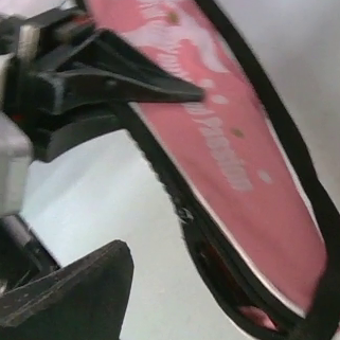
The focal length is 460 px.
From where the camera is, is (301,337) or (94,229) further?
(94,229)

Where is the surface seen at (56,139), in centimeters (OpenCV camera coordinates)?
(-5.9, -1.6, 26.5)

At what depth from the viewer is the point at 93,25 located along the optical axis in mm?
305

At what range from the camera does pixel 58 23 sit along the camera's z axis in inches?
11.24

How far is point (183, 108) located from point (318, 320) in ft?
0.540

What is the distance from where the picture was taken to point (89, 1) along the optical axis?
32.9 cm

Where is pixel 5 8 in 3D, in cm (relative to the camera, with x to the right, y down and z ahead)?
(-23.5, -23.8, 74.6)

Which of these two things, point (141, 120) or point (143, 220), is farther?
point (143, 220)

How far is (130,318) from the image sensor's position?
39.8 cm

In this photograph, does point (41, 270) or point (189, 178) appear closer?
point (189, 178)

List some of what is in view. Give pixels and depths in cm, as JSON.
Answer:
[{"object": "pink bag", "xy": [235, 151], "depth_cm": 28.9}]

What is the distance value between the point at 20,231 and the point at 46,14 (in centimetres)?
28.9

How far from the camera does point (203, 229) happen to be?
0.231 metres

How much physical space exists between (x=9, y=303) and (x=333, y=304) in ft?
0.552

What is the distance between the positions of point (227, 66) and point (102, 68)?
0.103 meters

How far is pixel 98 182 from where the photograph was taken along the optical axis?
502 mm

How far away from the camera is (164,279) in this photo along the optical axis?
40.0 centimetres

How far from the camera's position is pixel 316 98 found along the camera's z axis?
0.415 metres
